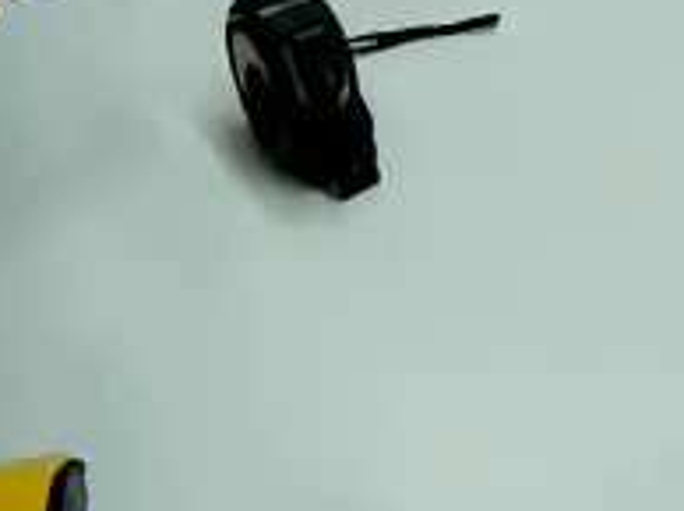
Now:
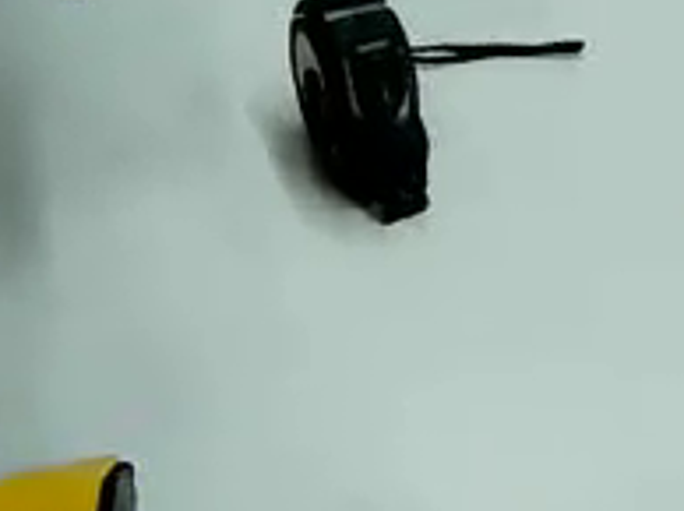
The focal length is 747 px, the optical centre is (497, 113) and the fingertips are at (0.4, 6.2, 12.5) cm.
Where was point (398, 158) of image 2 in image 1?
[346, 137]
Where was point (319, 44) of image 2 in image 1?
[258, 39]
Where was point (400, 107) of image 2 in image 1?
[341, 89]
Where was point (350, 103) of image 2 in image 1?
[296, 90]
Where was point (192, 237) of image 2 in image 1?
[154, 240]
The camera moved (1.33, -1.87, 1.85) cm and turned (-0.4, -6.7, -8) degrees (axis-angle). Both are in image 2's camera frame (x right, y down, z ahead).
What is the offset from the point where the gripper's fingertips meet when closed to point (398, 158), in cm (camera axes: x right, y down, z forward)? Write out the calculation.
In image 1: (346, 137)
Lens distortion: small
With the camera's turn undone = (346, 137) rotated by (0.4, 6.7, 8) degrees = (433, 117)
Parallax in y = 117 - 158 = -41 px
Pixels from centre = 117 - 113 = 4 px
Depth = (focal length × move down - pixels from centre × move ahead) / parallax = (747 × (-1.87) - 4 × 1.85) / (-41) = (-1396.89 - 7.4) / (-41) = -1404.29 / (-41) = 34.3 cm
Right of the camera = (x - centre x) × depth / focal length = (398 - 497) × 34.3 / 747 = -4.5 cm
Down from the camera = (y - centre y) × depth / focal length = (158 - 113) × 34.3 / 747 = 2.1 cm
Offset = (right, down, depth) - fingertips = (-4.5, 2.1, 34.3) - (0.4, 6.2, 12.5) = (-4.9, -4.1, 21.8) cm
Would closing now pinch that exact spot? no
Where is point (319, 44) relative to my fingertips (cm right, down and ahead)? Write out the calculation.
In image 1: (258, 39)
Lens distortion: too large to triangulate
Depth by eye ≈ 33.5 cm
Right of the camera ≈ -8.2 cm
Down from the camera ≈ -3.2 cm
Offset = (right, down, depth) - fingertips = (-8.2, -3.2, 33.5) - (0.4, 6.2, 12.5) = (-8.6, -9.4, 21.0) cm
Would closing now pinch that exact spot? no
